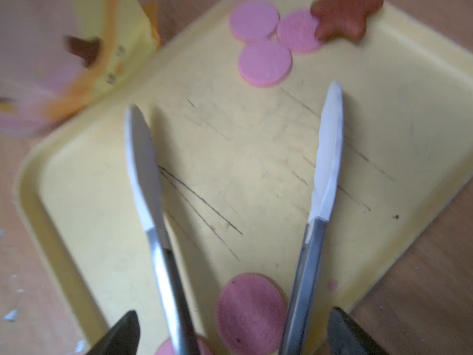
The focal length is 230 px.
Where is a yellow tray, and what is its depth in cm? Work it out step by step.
Position in the image: (431, 106)
Endpoints: (90, 342), (394, 7)
Size in pixels = √((394 − 90)² + (342 − 7)²) = 452 px
True size ≈ 31.4 cm
Distance from the camera = focal length × true size ÷ size in pixels = 230 × 31.4 ÷ 452 = 16.0 cm
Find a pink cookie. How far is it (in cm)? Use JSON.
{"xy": [252, 311], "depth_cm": 13.7}
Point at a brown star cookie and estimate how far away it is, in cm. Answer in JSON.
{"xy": [343, 11], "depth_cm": 17.9}
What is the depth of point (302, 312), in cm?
11.5
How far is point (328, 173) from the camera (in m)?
0.136
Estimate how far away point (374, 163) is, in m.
0.156
